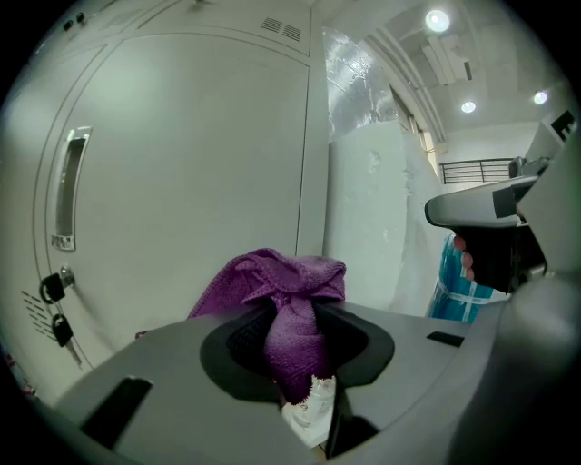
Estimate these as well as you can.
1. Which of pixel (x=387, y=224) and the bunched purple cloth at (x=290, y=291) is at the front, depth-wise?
the bunched purple cloth at (x=290, y=291)
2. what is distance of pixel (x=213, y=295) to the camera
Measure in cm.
9.6 cm
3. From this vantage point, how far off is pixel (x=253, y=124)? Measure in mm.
100 mm
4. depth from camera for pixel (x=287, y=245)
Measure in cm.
13.0 cm
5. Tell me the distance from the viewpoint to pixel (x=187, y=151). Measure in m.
0.080 m
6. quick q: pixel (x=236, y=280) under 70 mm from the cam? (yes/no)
no
